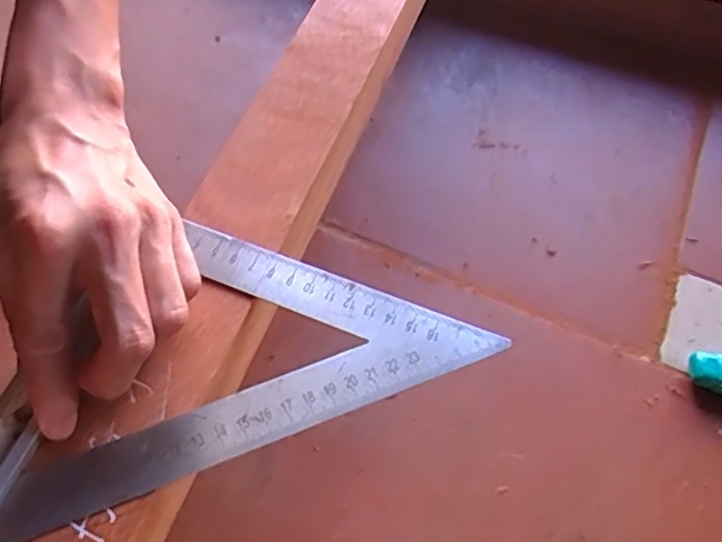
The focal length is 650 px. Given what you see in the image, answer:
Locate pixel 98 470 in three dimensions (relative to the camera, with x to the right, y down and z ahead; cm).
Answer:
(-10.8, 8.1, 25.6)

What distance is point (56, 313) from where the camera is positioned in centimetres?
24.3

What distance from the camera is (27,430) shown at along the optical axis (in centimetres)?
25.2

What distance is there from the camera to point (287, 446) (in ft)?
1.229

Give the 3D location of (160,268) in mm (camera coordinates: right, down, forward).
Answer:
(-83, -1, 257)

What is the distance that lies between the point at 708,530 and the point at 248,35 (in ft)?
1.534

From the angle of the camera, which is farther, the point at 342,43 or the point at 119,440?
the point at 342,43

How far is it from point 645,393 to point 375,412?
16.0 cm

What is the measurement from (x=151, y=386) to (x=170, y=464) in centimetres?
3.5

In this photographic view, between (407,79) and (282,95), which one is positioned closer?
(282,95)

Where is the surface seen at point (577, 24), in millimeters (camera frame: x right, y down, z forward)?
(178, -209, 566)

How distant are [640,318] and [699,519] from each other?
11.7cm

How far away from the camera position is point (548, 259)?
0.455 metres

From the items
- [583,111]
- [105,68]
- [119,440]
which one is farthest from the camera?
[583,111]

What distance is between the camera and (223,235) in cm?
31.4

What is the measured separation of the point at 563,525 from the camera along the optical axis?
0.373m

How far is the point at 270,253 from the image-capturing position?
1.025ft

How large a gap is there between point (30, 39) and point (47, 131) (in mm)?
49

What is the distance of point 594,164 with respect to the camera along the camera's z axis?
497 millimetres

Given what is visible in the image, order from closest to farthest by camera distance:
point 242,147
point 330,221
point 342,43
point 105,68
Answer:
1. point 105,68
2. point 242,147
3. point 342,43
4. point 330,221

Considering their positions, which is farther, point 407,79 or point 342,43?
point 407,79

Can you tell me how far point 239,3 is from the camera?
55.4cm

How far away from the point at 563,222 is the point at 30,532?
1.234 ft
